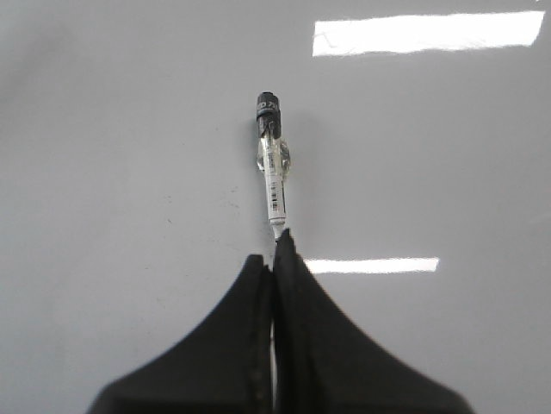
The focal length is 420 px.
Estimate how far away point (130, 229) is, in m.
0.367
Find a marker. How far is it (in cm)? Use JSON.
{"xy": [272, 157], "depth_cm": 36.2}
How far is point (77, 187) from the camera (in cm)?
37.6
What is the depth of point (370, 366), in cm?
6.6
